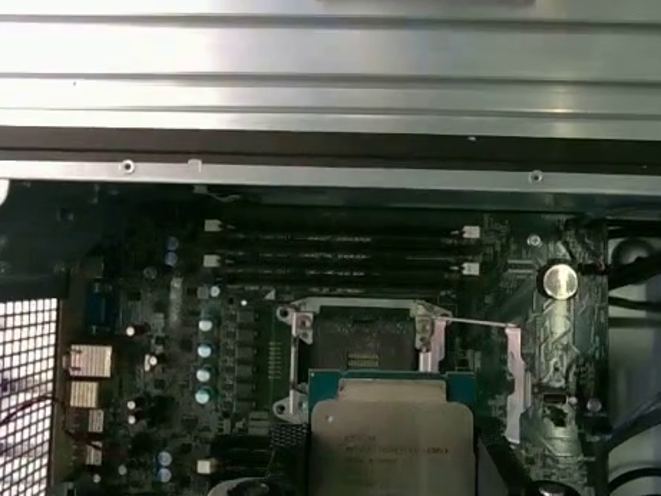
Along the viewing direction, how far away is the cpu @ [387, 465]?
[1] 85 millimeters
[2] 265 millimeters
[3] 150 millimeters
3
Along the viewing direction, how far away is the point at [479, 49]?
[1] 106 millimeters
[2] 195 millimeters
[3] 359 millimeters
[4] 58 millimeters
3
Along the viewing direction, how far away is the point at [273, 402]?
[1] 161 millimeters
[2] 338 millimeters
2
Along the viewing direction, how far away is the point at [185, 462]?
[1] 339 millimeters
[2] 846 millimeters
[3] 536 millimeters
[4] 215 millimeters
1
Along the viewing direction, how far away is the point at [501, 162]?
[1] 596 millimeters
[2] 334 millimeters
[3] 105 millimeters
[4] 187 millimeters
4
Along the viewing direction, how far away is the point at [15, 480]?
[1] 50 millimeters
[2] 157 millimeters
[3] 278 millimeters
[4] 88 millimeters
3
